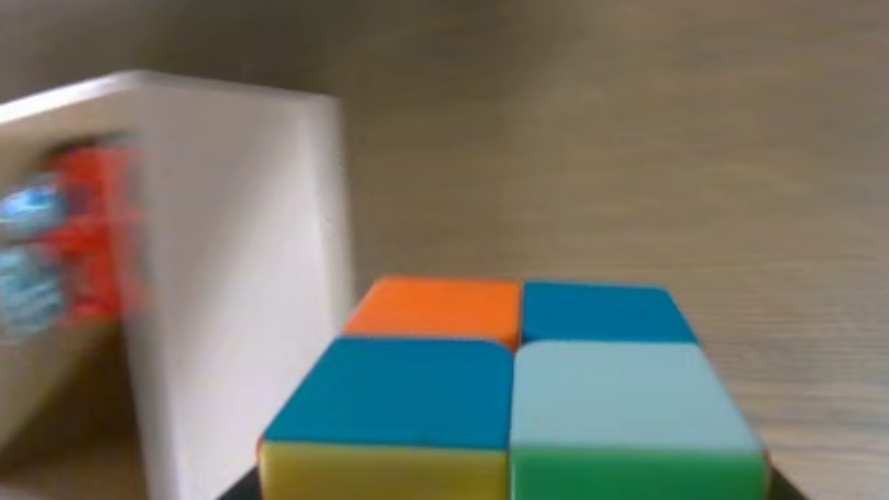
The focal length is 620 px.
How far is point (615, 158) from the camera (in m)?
0.243
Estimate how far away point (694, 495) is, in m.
0.064
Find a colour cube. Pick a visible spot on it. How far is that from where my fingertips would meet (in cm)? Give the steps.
Where the fingertips would meet: at (489, 448), depth ≈ 9.5 cm
Colour cube: at (510, 430), depth ≈ 6.7 cm
Ahead = object depth − fingertip depth = 6.7 − 9.5 = -2.8 cm
Right of the fingertips ≈ 0.2 cm
Down from the fingertips ≈ -1.2 cm
Total distance = √(ahead² + right² + down²) = √((-2.8)² + 0.2² + (-1.2)²) = 3.1 cm
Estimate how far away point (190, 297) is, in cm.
24.3
